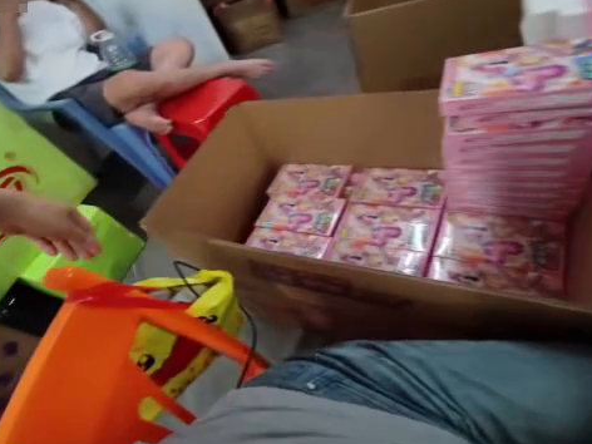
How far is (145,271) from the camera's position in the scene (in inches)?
51.15

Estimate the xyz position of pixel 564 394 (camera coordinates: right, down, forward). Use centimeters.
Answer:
(23.6, 20.8, 45.2)

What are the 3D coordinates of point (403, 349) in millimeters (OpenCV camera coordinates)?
(106, 179, 477)

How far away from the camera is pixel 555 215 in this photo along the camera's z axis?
80.4 cm

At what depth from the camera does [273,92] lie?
1.938 m

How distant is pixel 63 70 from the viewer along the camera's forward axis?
117.7 centimetres

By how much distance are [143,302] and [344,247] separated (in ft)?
1.614

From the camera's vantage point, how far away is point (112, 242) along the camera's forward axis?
4.069ft

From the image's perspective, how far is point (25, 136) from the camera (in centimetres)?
98.3

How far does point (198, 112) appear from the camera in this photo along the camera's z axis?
1214 mm

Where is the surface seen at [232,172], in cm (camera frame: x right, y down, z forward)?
(-14.6, -14.7, 88.9)

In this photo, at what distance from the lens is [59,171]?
1.072 metres

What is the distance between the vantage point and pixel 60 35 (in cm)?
119.2
